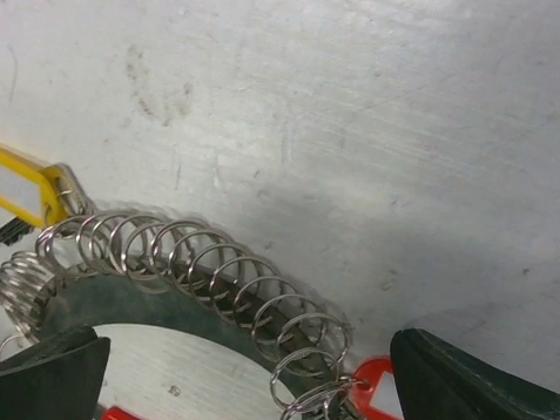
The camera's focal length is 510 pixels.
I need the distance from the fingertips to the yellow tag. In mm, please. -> ~108 mm.
